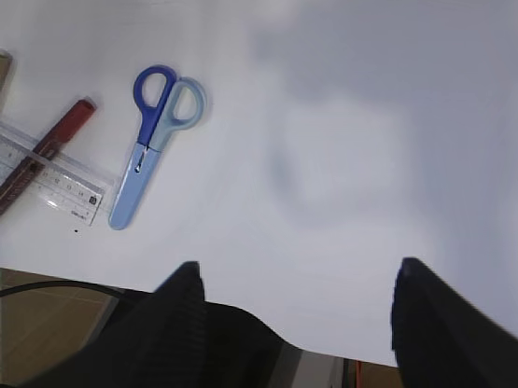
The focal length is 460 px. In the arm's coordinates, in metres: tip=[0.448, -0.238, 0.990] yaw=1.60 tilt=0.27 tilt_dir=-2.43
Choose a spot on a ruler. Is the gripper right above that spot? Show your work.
Ruler: pixel (67, 191)
Where the gripper would land: (340, 153)
Error right in the picture ≈ -0.199 m
Error up in the picture ≈ -0.033 m
Picture right, in the arm's axes = (cos(yaw), sin(yaw)) = (cos(1.60), sin(1.60)) = (-0.029, 1.000)
Picture up, in the arm's axes = (-sin(yaw), cos(yaw)) = (-1.000, -0.029)
Move = error right · picture right + error up · picture up = -0.199 · (-0.029, 1.000) + (-0.033) · (-1.000, -0.029) = (0.039, -0.198) m
Goal = tip + move = (0.448, -0.238) + (0.039, -0.198) = (0.487, -0.436) m
Distance to move = √(0.039² + (-0.198)²) = 0.202 m
Lined up (within 0.02 m)? 0.202 ≥ 0.02, so no
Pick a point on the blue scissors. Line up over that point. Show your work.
Blue scissors: pixel (161, 123)
Where the gripper would land: (340, 153)
Error right in the picture ≈ -0.124 m
Error up in the picture ≈ 0.019 m
Picture right, in the arm's axes = (cos(yaw), sin(yaw)) = (cos(1.60), sin(1.60)) = (-0.029, 1.000)
Picture up, in the arm's axes = (-sin(yaw), cos(yaw)) = (-1.000, -0.029)
Move = error right · picture right + error up · picture up = -0.124 · (-0.029, 1.000) + 0.019 · (-1.000, -0.029) = (-0.015, -0.125) m
Goal = tip + move = (0.448, -0.238) + (-0.015, -0.125) = (0.433, -0.363) m
Distance to move = √((-0.015)² + (-0.125)²) = 0.126 m
Lined up before the move (within 0.02 m)? 0.126 ≥ 0.02, so no
